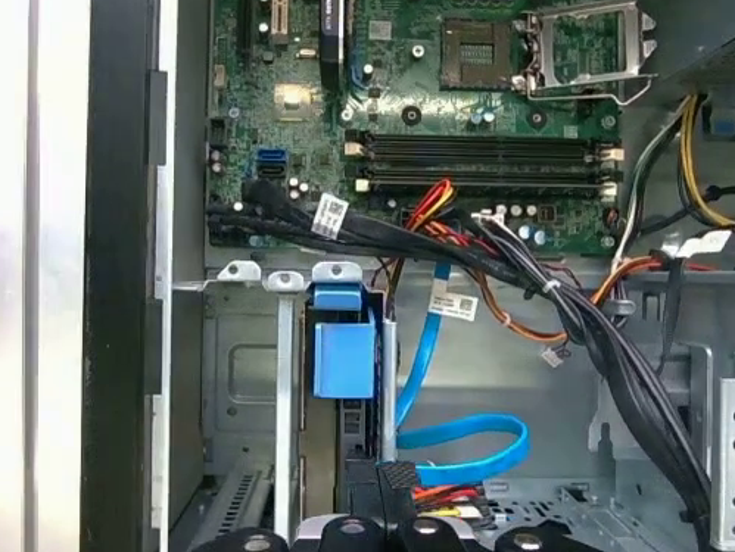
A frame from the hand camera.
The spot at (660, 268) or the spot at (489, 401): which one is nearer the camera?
spot at (660, 268)

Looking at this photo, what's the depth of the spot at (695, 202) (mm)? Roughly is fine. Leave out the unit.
328

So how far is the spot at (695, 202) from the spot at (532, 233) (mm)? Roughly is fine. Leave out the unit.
88

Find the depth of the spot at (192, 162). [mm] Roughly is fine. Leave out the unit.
308

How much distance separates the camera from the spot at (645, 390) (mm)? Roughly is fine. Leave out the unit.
264

